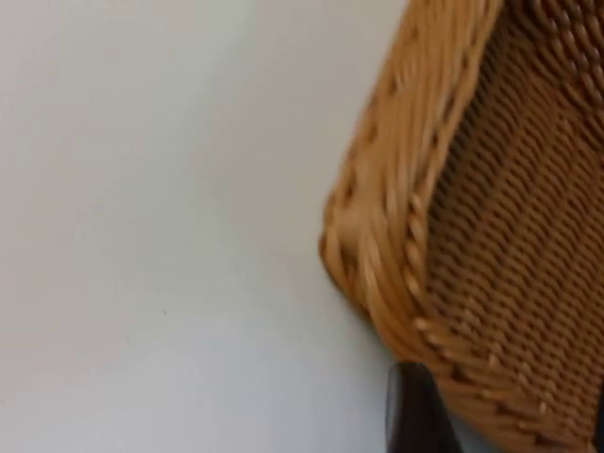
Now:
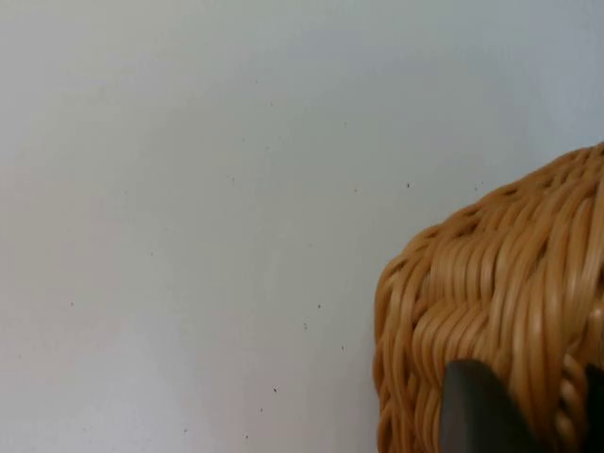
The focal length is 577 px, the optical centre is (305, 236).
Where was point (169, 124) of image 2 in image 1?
out of view
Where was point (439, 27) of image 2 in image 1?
out of view
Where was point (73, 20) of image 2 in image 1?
out of view
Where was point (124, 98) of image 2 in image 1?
out of view
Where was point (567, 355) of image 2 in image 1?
moved
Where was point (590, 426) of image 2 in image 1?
on the gripper
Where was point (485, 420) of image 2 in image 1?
on the gripper
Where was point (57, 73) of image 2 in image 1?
out of view
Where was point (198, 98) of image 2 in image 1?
out of view
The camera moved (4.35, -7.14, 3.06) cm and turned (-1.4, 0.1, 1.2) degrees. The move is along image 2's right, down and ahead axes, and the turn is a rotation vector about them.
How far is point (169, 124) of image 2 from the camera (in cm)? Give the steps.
In image 1: out of view, so can't triangulate
Depth ≈ 19.8 cm
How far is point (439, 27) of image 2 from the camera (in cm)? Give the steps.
In image 1: out of view, so can't triangulate
Depth ≈ 27.5 cm
